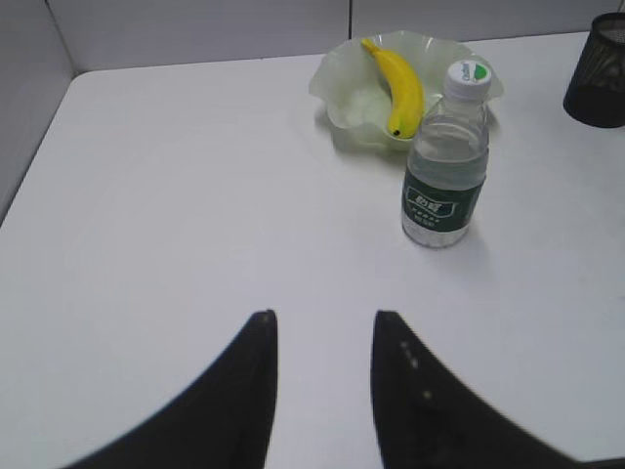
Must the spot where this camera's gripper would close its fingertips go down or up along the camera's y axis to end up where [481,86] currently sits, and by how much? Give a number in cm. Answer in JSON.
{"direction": "up", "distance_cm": 12.6}

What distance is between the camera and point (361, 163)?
0.531 m

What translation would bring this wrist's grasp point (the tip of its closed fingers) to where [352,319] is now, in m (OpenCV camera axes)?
(0.030, 0.049, 0.279)

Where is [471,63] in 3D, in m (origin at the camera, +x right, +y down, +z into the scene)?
(0.114, -0.111, 0.347)

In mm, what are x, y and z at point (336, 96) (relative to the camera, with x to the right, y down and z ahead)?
(29, -146, 580)

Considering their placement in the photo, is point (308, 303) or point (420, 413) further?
point (308, 303)

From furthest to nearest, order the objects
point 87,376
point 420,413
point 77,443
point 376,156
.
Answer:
point 376,156 → point 87,376 → point 77,443 → point 420,413

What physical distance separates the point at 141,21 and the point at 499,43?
49.9 centimetres

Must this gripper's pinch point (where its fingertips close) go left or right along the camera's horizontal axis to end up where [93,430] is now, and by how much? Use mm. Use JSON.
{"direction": "left", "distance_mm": 159}

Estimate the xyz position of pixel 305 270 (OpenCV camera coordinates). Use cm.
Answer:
(-0.7, 4.8, 43.5)

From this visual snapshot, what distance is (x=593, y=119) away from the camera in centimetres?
55.7

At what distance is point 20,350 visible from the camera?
0.391 m

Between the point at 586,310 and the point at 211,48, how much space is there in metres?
0.561

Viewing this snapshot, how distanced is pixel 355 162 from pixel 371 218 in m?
0.085

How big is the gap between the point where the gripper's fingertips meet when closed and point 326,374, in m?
0.261

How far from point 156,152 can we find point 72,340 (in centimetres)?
24.0

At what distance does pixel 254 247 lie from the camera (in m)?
0.456

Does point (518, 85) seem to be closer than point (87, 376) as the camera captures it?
No

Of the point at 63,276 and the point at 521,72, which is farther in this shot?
the point at 521,72

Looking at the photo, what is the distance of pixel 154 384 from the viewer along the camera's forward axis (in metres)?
0.367

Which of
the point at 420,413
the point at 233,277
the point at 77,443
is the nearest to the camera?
the point at 420,413

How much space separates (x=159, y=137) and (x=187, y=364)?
1.000 feet

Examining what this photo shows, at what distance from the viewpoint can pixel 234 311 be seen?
40.8 centimetres

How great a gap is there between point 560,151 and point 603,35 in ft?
0.411

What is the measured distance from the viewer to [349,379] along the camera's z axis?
1.195 ft

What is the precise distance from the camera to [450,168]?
37.7 cm

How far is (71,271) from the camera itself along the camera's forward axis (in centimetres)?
44.4
